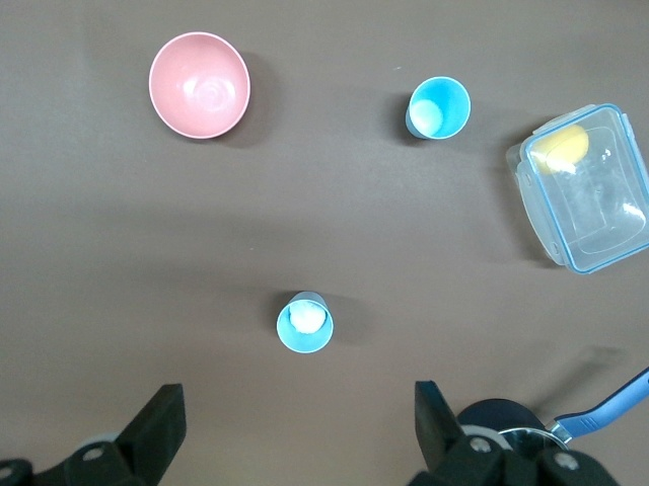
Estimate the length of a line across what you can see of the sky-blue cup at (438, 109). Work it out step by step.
True size ≈ 7.9 cm
Edges: (438, 77), (438, 139)
Size in pixels = 139 - 77 = 62 px
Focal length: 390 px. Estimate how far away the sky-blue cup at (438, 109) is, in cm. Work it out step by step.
Distance from the camera = focal length × true size / size in pixels = 390 × 7.9 / 62 = 49.7 cm
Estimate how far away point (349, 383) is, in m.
0.628
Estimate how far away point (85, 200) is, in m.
0.587
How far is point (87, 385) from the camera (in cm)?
63.7
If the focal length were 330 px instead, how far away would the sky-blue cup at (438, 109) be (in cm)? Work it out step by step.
Distance from the camera = focal length × true size / size in pixels = 330 × 7.9 / 62 = 42.0 cm
